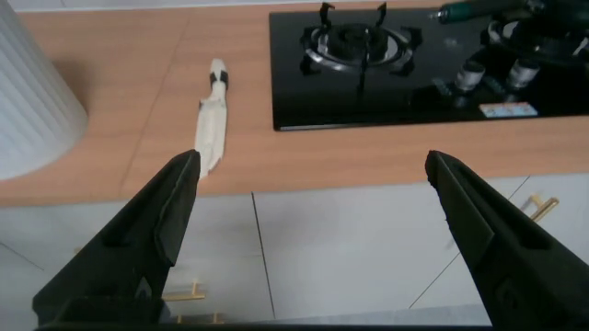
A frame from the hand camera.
dist the point at (402,60) to the point at (122,161) in centimeters? No need to be exact.
49 cm

Given the point at (411,310) and the point at (55,199), return the one closer to the camera.
the point at (55,199)

How far from the camera would you say the point at (56,135) is in centimeters? No need to be exact.
40 cm

